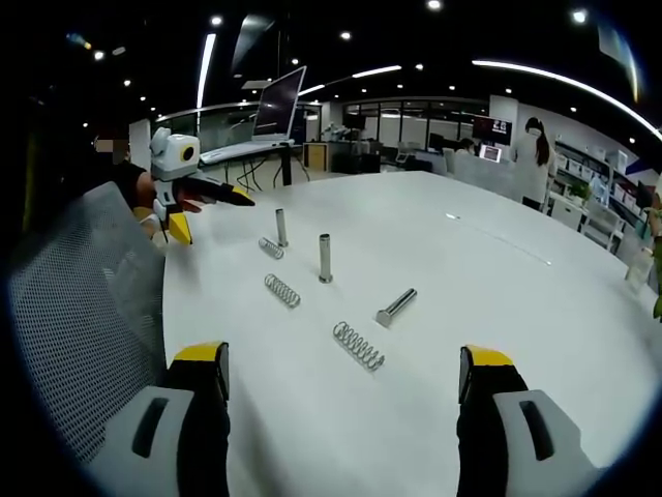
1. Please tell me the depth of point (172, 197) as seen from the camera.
Approximately 0.237 m
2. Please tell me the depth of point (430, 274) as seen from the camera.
Approximately 0.275 m
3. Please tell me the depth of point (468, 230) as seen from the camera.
Approximately 0.415 m
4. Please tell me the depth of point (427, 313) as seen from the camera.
Approximately 0.214 m
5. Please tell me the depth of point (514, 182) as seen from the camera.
Approximately 1.001 m
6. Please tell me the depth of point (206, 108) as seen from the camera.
Approximately 3.970 m
